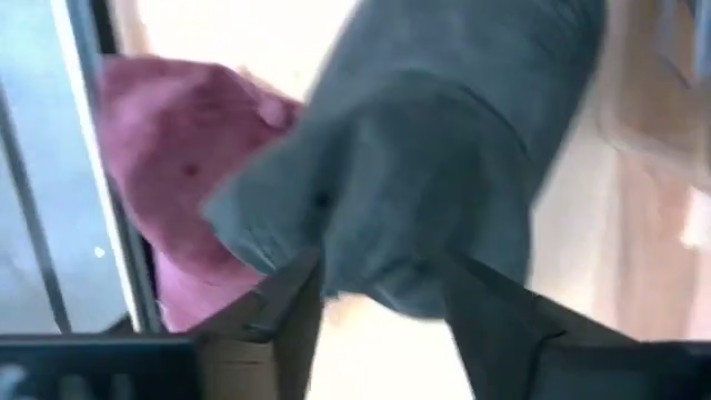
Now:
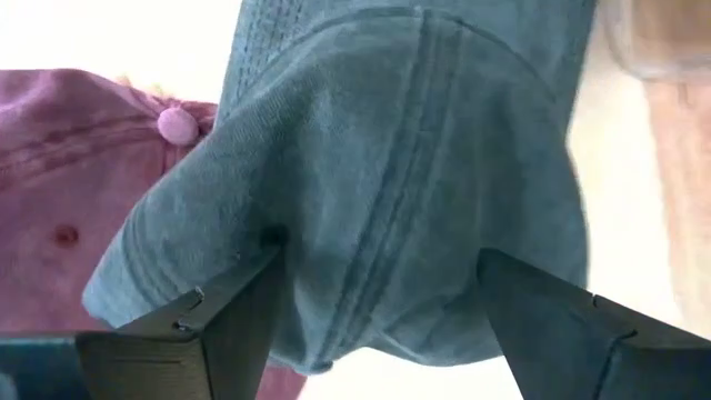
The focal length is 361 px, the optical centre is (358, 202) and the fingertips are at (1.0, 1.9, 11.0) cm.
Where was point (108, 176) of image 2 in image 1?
[224, 137]
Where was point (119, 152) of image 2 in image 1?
[234, 123]
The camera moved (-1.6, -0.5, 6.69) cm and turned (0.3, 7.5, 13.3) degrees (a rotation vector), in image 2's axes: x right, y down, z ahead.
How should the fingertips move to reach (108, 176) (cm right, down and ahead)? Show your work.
In image 1: (224, 137)
Lens distortion: small
Without the rotation = (224, 137) rotated by (-0.3, -7.5, -13.3) degrees = (155, 175)
Parallax in x = 155 - 108 = 47 px
Pixels from centre = 155 - 358 = -203 px
Depth = (focal length * move right - pixels from centre * move ahead) / parallax = (361 * (-1.6) - (-203) * 6.69) / 47 = (-577.6 - (-1358.07)) / 47 = 780.47 / 47 = 16.6 cm
Right of the camera = (x - centre x) * depth / focal length = (108 - 358) * 16.6 / 361 = -11.5 cm
Down from the camera = (y - centre y) * depth / focal length = (176 - 202) * 16.6 / 361 = -1.2 cm
Offset = (right, down, depth) - fingertips = (-11.5, -1.2, 16.6) - (1.0, 1.9, 11.0) = (-12.5, -3.1, 5.6) cm
Between the fingers? no
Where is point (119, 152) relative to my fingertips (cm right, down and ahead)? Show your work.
In image 1: (234, 123)
Lens distortion: small
Without the rotation = (234, 123) rotated by (-0.3, -7.5, -13.3) degrees = (163, 158)
Parallax in x = 163 - 119 = 44 px
Pixels from centre = 163 - 358 = -195 px
Depth = (focal length * move right - pixels from centre * move ahead) / parallax = (361 * (-1.6) - (-195) * 6.69) / 44 = (-577.6 - (-1304.55)) / 44 = 726.95 / 44 = 16.5 cm
Right of the camera = (x - centre x) * depth / focal length = (119 - 358) * 16.5 / 361 = -10.9 cm
Down from the camera = (y - centre y) * depth / focal length = (152 - 202) * 16.5 / 361 = -2.3 cm
Offset = (right, down, depth) - fingertips = (-10.9, -2.3, 16.5) - (1.0, 1.9, 11.0) = (-11.9, -4.2, 5.5) cm
Between the fingers? no
